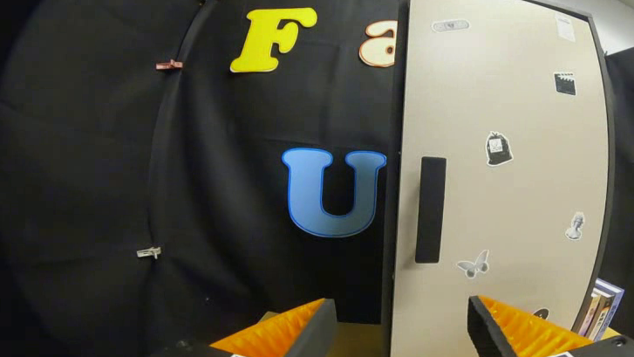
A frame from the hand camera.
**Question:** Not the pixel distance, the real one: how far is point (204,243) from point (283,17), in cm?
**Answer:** 83.2

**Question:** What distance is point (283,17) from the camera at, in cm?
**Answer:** 76.5

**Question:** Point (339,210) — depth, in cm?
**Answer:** 75.6

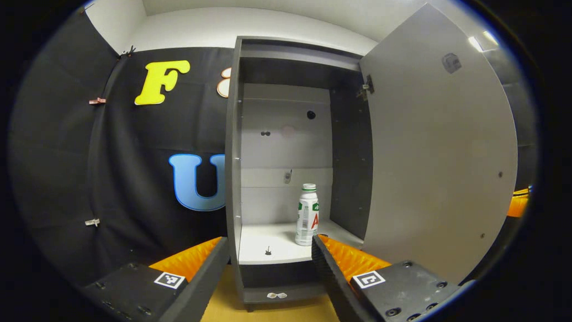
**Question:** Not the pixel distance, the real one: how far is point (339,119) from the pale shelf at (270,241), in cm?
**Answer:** 55.7

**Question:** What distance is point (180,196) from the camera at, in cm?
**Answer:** 72.1

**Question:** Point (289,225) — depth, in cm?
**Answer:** 66.9

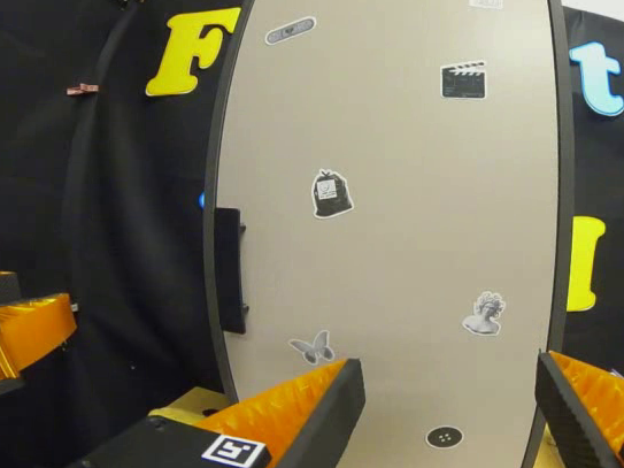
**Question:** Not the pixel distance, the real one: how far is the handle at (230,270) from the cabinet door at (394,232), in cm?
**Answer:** 16.6

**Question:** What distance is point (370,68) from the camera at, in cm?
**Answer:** 30.6

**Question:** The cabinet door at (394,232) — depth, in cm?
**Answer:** 31.3

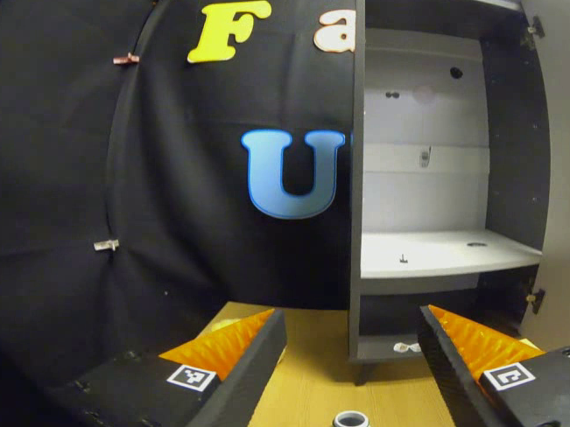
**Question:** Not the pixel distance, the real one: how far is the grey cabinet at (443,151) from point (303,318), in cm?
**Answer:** 70.0

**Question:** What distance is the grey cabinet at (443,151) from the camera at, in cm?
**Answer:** 60.5

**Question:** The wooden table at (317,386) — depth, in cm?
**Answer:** 51.3

